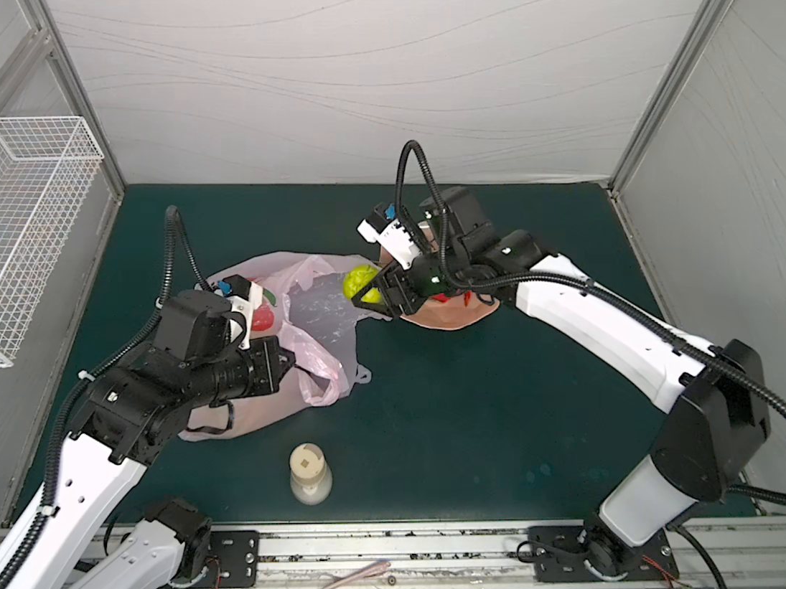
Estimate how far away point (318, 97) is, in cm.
109.5
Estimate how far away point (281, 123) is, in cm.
113.4
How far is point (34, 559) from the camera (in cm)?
40.8
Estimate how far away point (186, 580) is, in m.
0.668
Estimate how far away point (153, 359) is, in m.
0.524
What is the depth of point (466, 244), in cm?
63.2
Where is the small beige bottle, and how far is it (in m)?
(311, 483), 0.746 m
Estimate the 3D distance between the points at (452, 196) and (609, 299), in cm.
20.8
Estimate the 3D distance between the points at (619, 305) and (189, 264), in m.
0.474
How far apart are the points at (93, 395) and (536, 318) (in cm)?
45.5
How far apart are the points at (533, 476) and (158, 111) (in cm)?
98.6
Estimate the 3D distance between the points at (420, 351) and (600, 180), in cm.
67.8
